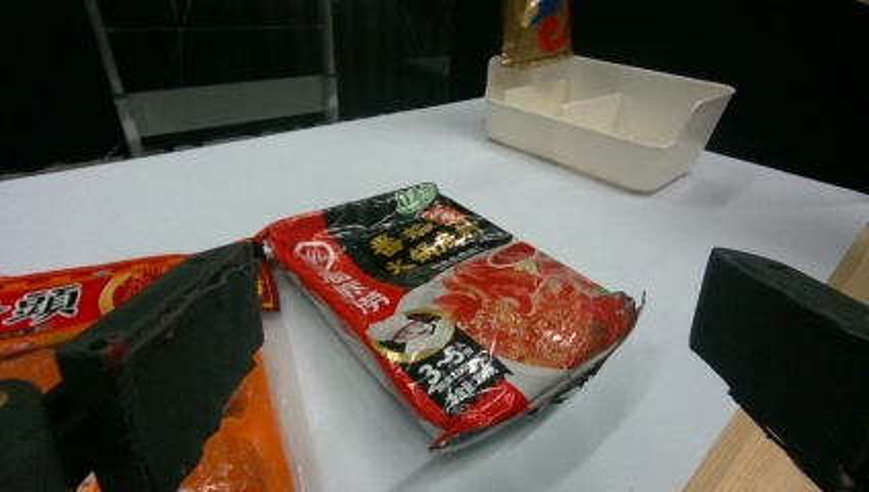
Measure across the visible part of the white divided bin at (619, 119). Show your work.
Real size ≈ 23.2 cm
Opposite edges: (486, 100), (705, 142)
Apparent size = sqrt((705 - 486)^2 + (142 - 100)^2) = 223 px
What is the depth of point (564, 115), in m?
0.464
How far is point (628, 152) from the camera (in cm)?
41.8
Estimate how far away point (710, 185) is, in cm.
46.8
